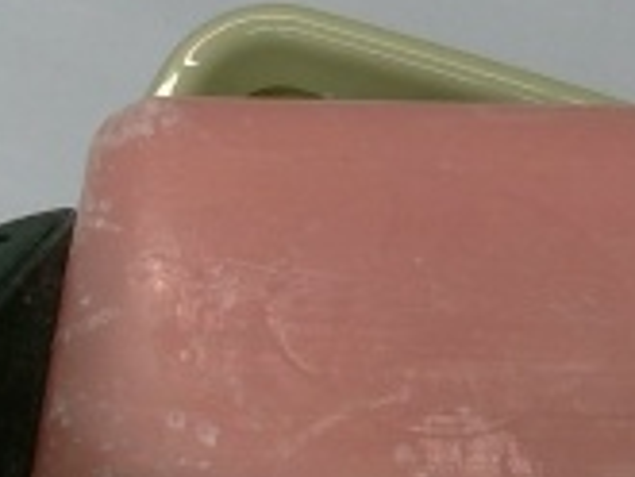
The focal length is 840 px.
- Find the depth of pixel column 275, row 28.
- 15 centimetres
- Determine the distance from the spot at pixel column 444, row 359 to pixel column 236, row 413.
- 2 centimetres
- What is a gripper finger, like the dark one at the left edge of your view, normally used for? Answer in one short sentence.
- It is used to grasp and hold objects.
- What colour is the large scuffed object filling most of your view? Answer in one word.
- Pink
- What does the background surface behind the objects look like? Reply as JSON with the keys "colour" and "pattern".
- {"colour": "light grey", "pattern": "plain"}
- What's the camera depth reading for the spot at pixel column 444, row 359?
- 8 centimetres
